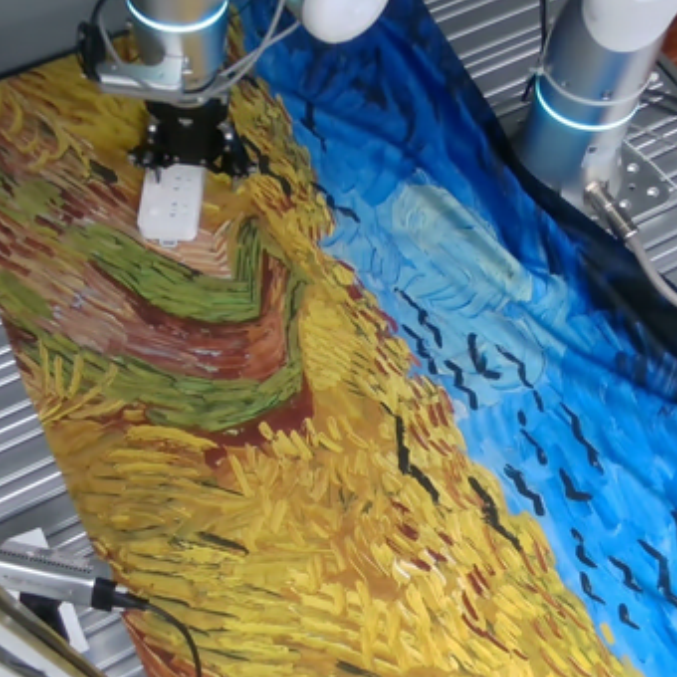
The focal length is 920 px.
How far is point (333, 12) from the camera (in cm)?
85.5
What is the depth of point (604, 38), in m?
0.965
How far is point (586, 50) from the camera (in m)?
0.989
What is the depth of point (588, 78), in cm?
101.8
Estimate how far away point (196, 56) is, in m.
0.947
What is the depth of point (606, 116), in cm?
106.4
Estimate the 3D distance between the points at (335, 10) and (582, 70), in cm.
31.3
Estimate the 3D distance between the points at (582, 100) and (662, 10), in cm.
14.4
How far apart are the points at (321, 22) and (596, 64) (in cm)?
32.4
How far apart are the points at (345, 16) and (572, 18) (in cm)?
27.1
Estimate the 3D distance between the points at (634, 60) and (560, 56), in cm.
8.2
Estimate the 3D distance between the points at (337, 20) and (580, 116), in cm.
34.8
